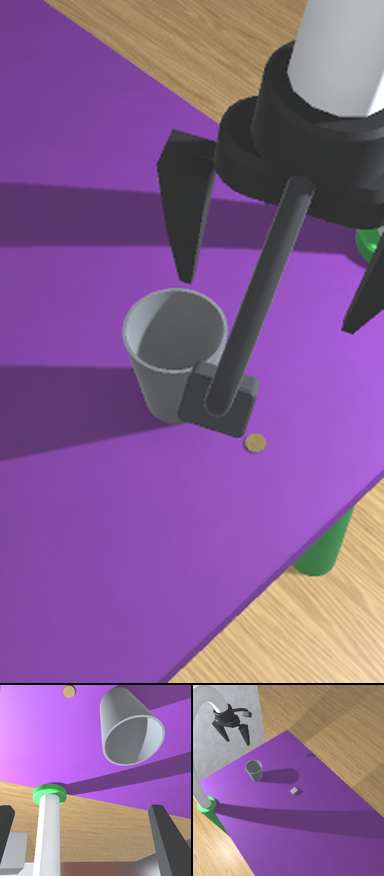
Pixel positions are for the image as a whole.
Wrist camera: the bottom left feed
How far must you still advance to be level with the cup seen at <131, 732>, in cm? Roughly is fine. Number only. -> 18
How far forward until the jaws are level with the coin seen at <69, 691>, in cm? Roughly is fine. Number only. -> 21
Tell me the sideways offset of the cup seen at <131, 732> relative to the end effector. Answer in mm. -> right by 74
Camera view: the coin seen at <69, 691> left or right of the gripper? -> left
